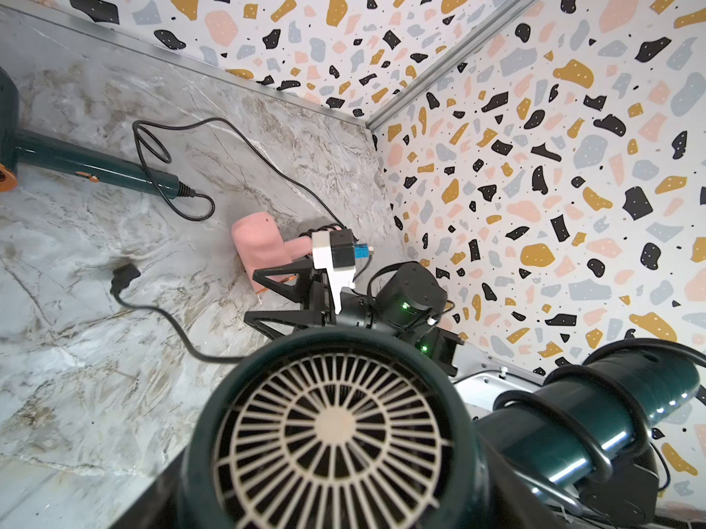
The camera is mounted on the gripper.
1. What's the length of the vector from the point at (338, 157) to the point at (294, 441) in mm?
740 millimetres
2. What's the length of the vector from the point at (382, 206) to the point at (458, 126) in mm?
263 millimetres
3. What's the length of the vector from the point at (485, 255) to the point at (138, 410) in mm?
769 millimetres
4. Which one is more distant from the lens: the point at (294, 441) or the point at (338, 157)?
the point at (338, 157)
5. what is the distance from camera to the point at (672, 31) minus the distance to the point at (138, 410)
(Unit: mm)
211 millimetres
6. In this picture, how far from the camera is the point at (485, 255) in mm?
786 millimetres
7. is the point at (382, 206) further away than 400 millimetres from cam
yes
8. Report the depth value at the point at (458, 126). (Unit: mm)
786 millimetres
